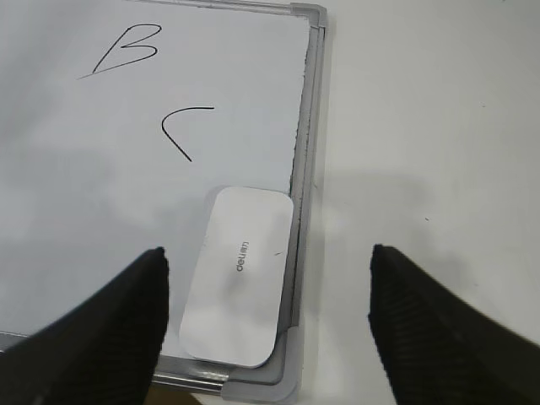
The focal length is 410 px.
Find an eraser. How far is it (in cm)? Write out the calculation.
Position in the image: (238, 273)
Edges: (222, 362), (251, 188)
Apparent size = sqrt((251 - 222)^2 + (362 - 188)^2) = 176 px
Physical size: about 13.1 cm
Depth = focal length * physical size / apparent size = 410 * 13.1 / 176 = 30.5 cm
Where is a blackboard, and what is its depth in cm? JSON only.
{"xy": [127, 169], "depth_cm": 37.4}
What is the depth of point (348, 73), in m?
0.462
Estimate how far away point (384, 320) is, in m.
0.108
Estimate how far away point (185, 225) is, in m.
0.341
